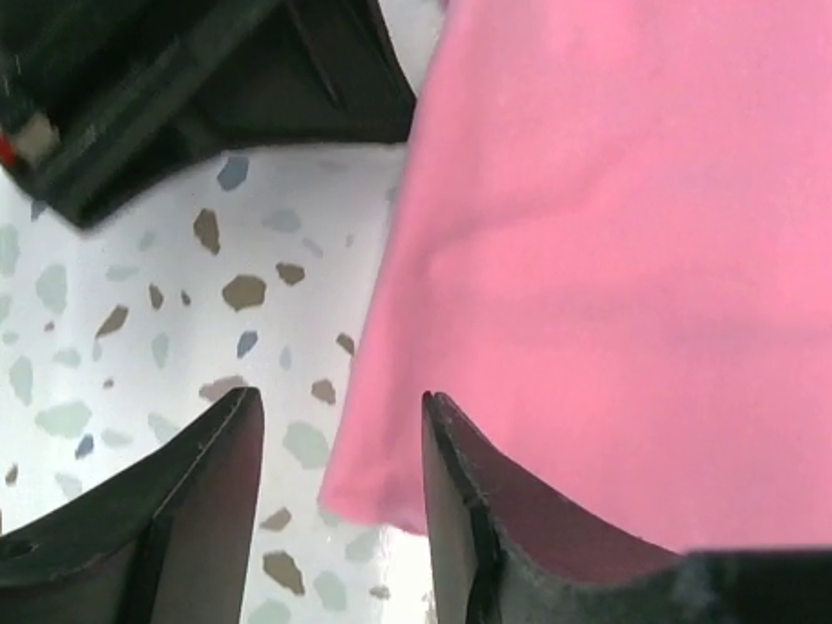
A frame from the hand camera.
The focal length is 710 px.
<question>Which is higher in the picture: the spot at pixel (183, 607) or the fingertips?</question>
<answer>the fingertips</answer>
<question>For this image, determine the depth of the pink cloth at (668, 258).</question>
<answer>~0.226 m</answer>
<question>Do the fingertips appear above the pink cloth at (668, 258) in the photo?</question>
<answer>no</answer>
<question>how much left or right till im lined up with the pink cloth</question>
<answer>0.101 m right</answer>
